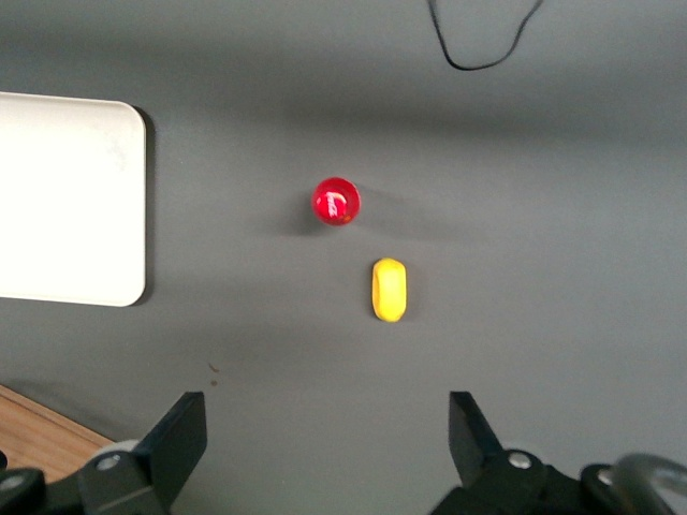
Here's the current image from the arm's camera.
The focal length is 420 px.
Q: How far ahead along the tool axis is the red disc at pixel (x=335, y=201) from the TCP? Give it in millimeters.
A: 219 mm forward.
